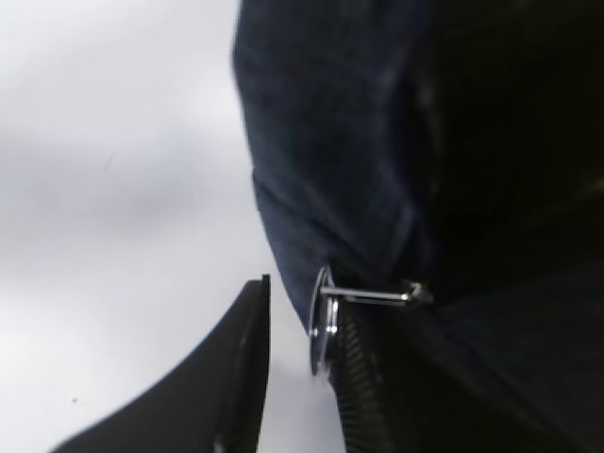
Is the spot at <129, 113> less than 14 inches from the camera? Yes.
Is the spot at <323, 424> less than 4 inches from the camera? No.
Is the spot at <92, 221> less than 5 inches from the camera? No.
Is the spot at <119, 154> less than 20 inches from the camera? Yes.
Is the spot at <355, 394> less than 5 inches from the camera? Yes.
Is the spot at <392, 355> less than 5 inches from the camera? Yes.
